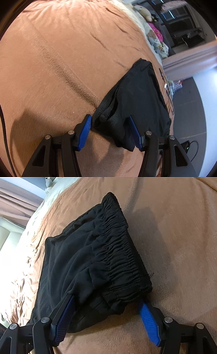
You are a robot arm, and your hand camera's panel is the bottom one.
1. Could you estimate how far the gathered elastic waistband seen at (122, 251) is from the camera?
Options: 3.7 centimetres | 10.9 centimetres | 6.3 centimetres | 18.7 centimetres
10.9 centimetres
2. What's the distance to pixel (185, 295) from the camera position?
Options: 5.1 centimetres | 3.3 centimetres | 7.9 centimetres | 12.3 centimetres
7.9 centimetres
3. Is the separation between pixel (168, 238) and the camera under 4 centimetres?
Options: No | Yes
No
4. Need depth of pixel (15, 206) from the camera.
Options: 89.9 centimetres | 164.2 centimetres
89.9 centimetres
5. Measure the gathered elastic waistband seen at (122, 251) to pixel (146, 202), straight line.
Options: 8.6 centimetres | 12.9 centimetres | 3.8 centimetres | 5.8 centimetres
8.6 centimetres
